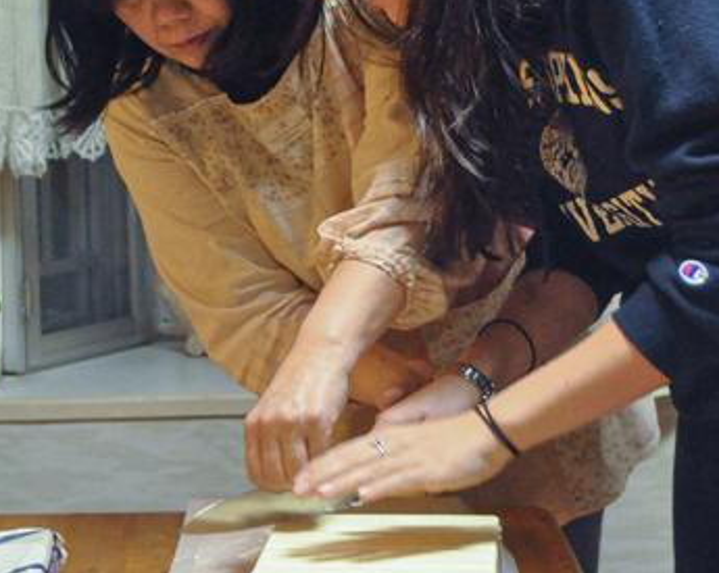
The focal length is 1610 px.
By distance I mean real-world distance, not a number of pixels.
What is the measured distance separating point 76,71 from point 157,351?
1.41 metres

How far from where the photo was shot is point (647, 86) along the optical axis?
109 cm

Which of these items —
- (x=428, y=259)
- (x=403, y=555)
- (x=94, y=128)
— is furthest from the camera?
(x=94, y=128)

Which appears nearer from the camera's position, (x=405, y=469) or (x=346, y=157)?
(x=405, y=469)

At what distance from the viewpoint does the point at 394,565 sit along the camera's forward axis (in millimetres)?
1203

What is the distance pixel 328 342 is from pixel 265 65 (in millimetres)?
309

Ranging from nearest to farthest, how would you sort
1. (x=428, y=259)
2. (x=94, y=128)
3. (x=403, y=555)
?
1. (x=403, y=555)
2. (x=428, y=259)
3. (x=94, y=128)

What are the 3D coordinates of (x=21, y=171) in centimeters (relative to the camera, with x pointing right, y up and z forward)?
(-57, 19, 268)

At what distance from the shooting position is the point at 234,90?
5.32 ft

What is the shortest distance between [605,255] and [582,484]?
309 millimetres

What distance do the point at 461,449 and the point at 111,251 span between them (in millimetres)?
1796

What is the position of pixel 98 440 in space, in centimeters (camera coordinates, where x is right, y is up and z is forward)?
(-45, -26, 275)

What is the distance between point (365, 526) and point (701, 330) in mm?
333

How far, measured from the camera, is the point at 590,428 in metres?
1.67

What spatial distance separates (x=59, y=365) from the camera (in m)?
2.91

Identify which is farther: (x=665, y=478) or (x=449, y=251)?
(x=665, y=478)

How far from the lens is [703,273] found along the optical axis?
1140mm

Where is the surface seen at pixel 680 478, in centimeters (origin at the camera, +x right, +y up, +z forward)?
(28, -16, 142)

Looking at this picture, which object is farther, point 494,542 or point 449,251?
point 449,251

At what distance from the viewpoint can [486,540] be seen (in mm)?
1278

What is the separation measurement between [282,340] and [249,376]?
0.21ft

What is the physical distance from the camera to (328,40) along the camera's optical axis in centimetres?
162

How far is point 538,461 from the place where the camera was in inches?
65.6
